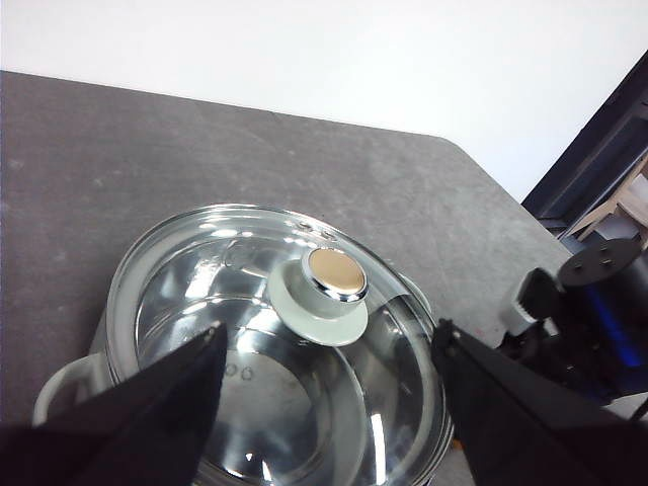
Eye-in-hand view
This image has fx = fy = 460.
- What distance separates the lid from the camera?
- about 15.4 inches
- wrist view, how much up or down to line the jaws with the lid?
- 7.3 inches down
